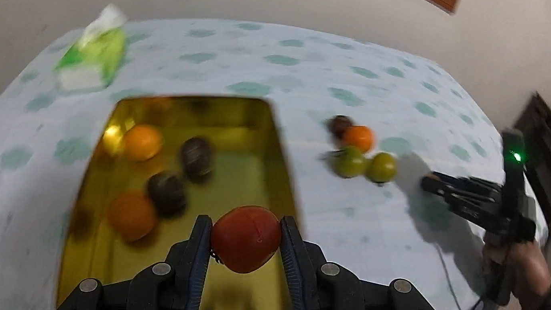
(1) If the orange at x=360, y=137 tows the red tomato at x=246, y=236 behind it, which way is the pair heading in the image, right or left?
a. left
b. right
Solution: b.
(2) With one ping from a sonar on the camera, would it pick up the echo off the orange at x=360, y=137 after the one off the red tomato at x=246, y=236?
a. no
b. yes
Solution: b.
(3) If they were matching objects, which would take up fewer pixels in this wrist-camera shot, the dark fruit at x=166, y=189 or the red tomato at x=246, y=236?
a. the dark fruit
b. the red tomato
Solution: a.
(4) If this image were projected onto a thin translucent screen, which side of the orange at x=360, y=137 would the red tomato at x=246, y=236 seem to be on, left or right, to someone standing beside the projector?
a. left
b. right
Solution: a.
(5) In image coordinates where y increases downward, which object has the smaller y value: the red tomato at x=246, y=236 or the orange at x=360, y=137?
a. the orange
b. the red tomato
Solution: a.
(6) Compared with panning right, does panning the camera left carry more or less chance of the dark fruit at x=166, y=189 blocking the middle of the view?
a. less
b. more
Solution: b.
